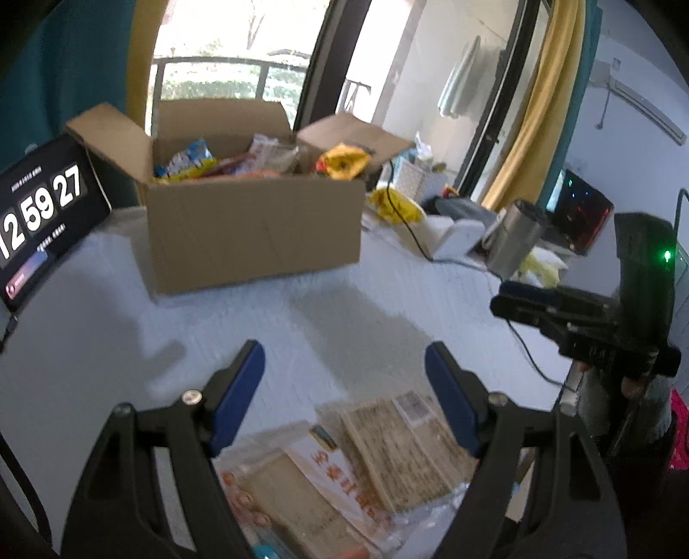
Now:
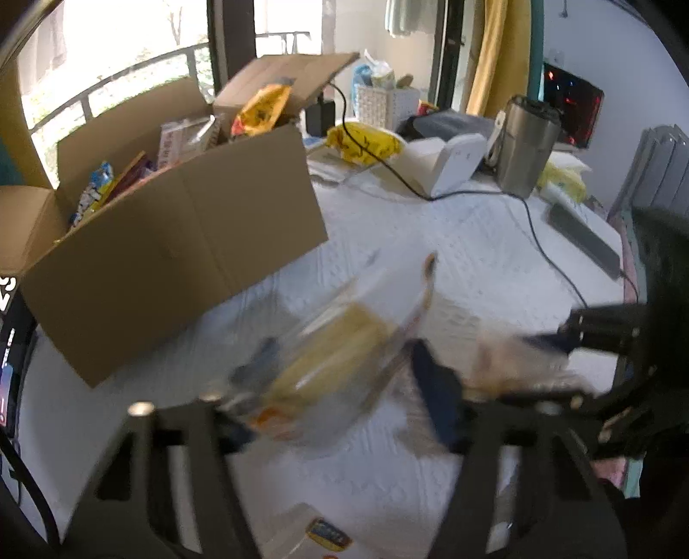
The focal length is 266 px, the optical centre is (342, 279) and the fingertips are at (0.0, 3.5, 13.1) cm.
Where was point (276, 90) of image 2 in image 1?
[359, 153]
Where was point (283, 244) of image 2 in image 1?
[332, 254]
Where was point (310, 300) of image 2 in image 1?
[336, 298]
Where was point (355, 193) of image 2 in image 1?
[379, 241]
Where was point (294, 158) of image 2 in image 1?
[356, 205]
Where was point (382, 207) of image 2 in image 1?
[396, 256]
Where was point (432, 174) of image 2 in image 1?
[437, 243]
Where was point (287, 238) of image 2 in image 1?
[336, 252]
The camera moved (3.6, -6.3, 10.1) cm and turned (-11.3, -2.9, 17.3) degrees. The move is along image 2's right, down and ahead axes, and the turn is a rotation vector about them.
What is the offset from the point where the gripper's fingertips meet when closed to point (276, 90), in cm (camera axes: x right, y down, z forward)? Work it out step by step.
Same point in image 1: (359, 153)
Lens distortion: too large to triangulate
Depth ~ 18.0 cm
Right of the camera ~ -5.6 cm
Down from the camera ~ -16.3 cm
Offset = (right, down, depth) - fingertips = (-5.6, -16.3, 18.0) - (0.0, 3.5, 13.1) = (-5.6, -19.8, 4.9) cm
Between the fingers? no
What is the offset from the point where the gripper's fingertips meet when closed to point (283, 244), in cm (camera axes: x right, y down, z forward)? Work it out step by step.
Same point in image 1: (332, 254)
Lens distortion: small
Without the rotation = (332, 254) rotated by (11.3, 2.9, -17.3) degrees = (330, 203)
Disparity in x = 330 - 283 = 47 px
Pixels from centre = 330 - 342 = -12 px
Depth = (focal length * move right - pixels from centre * move ahead) / disparity = (266 * 3.6 - (-12) * 10.1) / 47 = (957.6 - (-121.2)) / 47 = 1078.8 / 47 = 23.0 cm
Right of the camera = (x - centre x) * depth / focal length = (283 - 342) * 23.0 / 266 = -5.1 cm
Down from the camera = (y - centre y) * depth / focal length = (244 - 279) * 23.0 / 266 = -3.0 cm
Offset = (right, down, depth) - fingertips = (-5.1, -3.0, 23.0) - (0.0, 3.5, 13.1) = (-5.1, -6.5, 9.9) cm
Between the fingers? no
